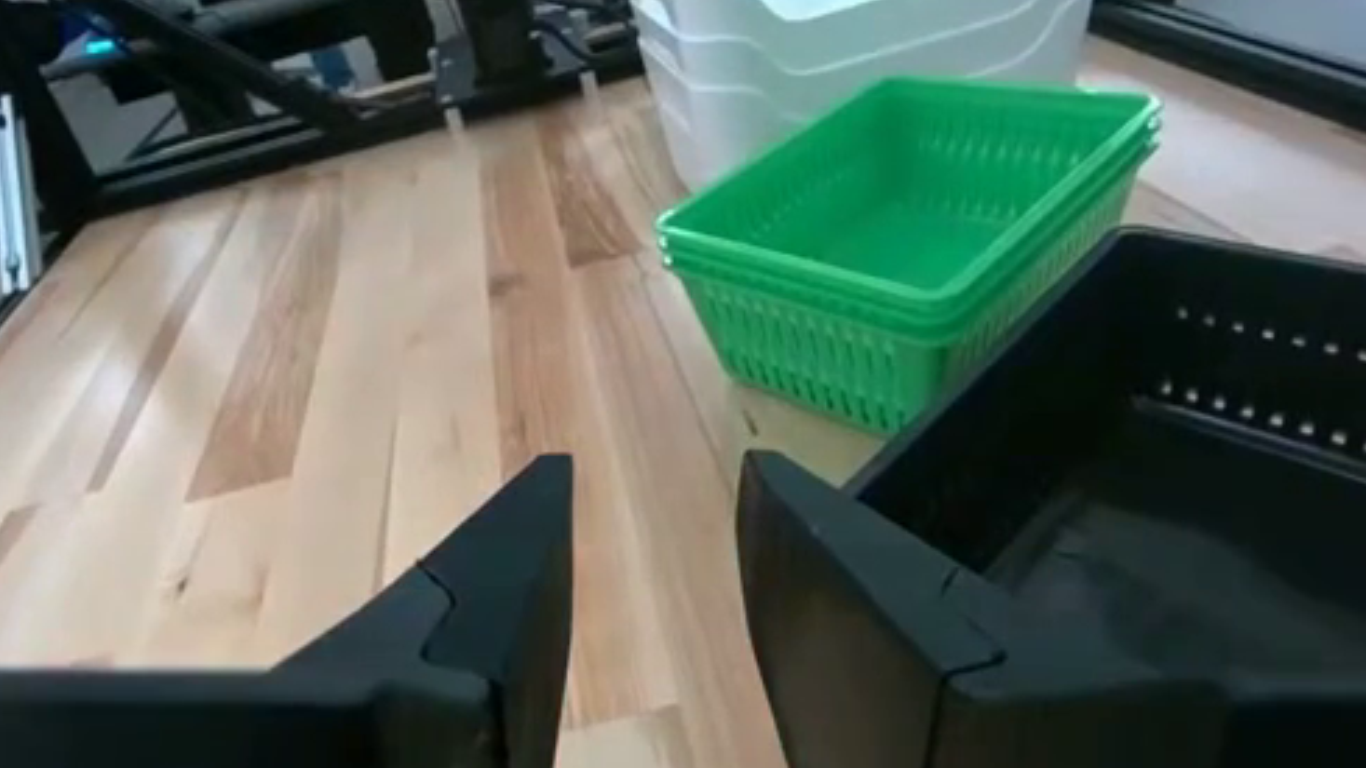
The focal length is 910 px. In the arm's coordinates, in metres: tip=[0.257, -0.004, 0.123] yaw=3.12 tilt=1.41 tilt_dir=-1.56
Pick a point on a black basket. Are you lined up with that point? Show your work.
Black basket: at (1180, 473)
Going straight down, the gripper lands: below the picture
Offset right in the picture ≈ 0.144 m
Offset up in the picture ≈ 0.125 m
Picture right, in the arm's axes = (cos(yaw), sin(yaw)) = (cos(3.12), sin(3.12)) = (-1.000, 0.022)
Picture up, in the arm's axes = (-sin(yaw), cos(yaw)) = (-0.022, -1.000)
Move = offset right × picture right + offset up × picture up = 0.144 × (-1.000, 0.022) + 0.125 × (-0.022, -1.000) = (-0.147, -0.122) m
New position = tip + move = (0.257, -0.004) + (-0.147, -0.122) = (0.110, -0.126) m
Distance to move = √((-0.147)² + (-0.122)²) = 0.191 m
Lined up (within 0.02 m)? 0.191 ≥ 0.02, so no
